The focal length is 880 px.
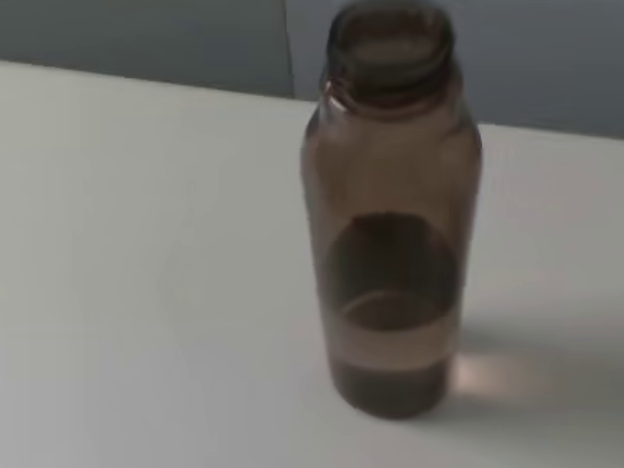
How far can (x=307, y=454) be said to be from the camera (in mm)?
429

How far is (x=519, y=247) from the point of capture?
0.510 metres

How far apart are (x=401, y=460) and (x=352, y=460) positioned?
24 millimetres

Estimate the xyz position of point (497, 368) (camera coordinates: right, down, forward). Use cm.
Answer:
(9.5, 7.0, 45.6)

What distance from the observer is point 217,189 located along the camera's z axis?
555mm

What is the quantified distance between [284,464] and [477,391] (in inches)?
4.11

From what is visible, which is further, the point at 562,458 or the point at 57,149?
the point at 57,149

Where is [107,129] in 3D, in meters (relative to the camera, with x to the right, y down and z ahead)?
(-0.138, -0.071, 0.598)

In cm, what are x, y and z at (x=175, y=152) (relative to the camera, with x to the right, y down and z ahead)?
(-9.0, -5.3, 58.0)

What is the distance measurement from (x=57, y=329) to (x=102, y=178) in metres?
0.119

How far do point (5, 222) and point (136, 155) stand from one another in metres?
0.094

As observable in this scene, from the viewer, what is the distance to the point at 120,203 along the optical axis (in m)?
0.550

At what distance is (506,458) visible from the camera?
42.3 centimetres

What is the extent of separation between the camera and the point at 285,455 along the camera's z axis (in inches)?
16.87

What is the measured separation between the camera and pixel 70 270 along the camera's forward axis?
513mm

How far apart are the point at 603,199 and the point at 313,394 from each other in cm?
21.6

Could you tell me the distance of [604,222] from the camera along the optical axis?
0.518m

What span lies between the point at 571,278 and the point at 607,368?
0.059m

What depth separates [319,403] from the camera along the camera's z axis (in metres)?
0.447
